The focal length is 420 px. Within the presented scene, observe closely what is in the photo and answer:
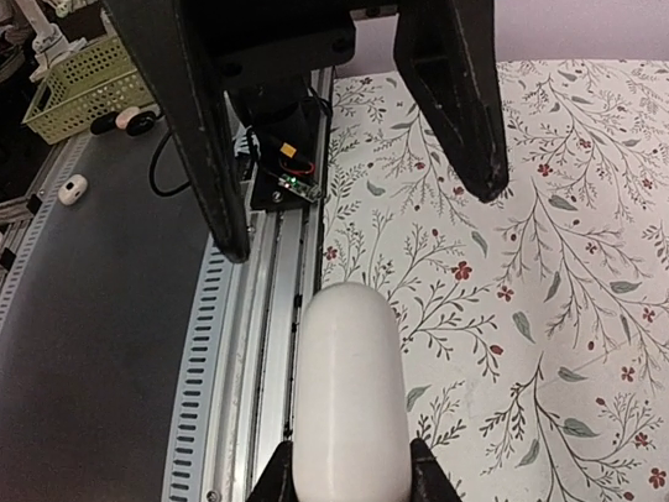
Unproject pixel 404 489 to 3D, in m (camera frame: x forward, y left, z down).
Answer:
(0.069, -0.013, 0.044)

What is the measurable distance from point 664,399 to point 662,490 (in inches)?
2.99

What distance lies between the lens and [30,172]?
88.26 inches

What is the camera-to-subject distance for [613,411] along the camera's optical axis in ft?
0.88

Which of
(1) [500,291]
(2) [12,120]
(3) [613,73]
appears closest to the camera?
(1) [500,291]

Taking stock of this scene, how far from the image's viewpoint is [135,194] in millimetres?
542

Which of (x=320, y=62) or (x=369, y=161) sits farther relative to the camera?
(x=369, y=161)

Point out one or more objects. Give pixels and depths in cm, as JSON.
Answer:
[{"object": "white case", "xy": [348, 411], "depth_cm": 7.6}]

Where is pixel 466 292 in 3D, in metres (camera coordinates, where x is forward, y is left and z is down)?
(0.361, -0.117, 0.037)

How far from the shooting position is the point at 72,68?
2.511 ft

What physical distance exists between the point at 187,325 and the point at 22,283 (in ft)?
1.07

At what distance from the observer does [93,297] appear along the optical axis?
45.4 cm

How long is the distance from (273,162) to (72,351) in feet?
1.06

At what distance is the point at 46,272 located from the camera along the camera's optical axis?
50.1 centimetres

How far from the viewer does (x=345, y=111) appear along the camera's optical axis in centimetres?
54.4

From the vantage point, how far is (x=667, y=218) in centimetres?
34.8

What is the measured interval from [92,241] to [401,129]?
1.426 feet

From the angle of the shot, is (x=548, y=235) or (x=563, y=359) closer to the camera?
(x=563, y=359)
